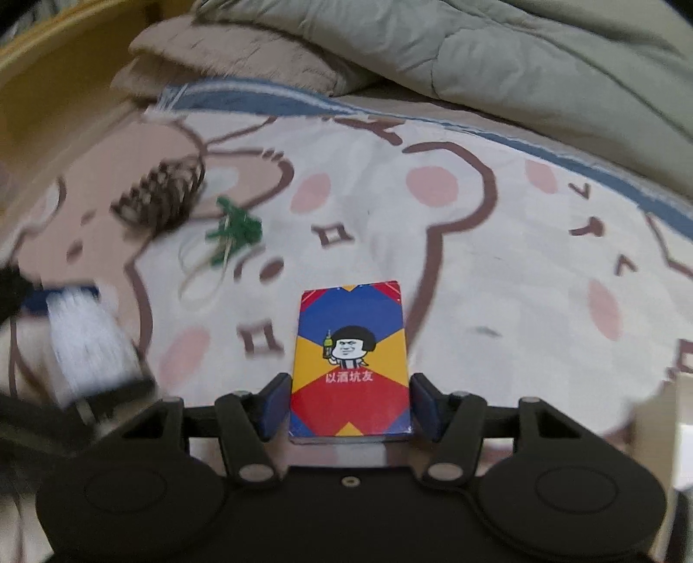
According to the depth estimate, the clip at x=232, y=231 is 235 millimetres from the camera.
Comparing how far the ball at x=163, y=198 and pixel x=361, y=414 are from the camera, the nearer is pixel x=361, y=414.
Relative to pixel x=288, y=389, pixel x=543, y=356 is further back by 39 millimetres.
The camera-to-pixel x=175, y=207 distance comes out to 246 millimetres.
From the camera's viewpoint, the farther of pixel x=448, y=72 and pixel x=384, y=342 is pixel x=448, y=72.
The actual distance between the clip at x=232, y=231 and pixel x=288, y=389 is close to 154 millimetres.
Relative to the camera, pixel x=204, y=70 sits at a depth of 358 millimetres.
